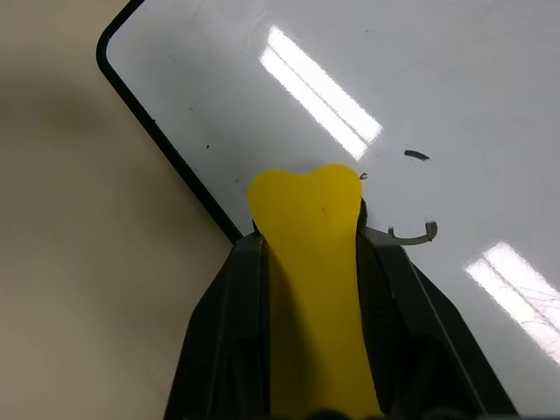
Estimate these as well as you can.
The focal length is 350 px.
[request] More than 20 centimetres between the camera and the point at (362, 102)?
[reply] no
[request] Kindly provide the distance between the point at (449, 286) and the point at (354, 369). Measure in centimeters. Use a full sentence.
[reply] The segment joining the point at (449, 286) and the point at (354, 369) has a length of 4 centimetres.
[request] Next: the point at (409, 316) or the point at (522, 263), which is closer to the camera? Use a full sentence.
[reply] In the comparison between the point at (409, 316) and the point at (522, 263), the closer to the camera is the point at (409, 316).
[request] How far does the camera sit from the point at (449, 286), in centimeters? Use a full sentence.
[reply] The camera sees the point at (449, 286) at a depth of 10 centimetres.
[request] From the camera, how far is the point at (427, 194), in centimeters? Use a full sentence.
[reply] The scene depth at the point at (427, 194) is 10 centimetres.
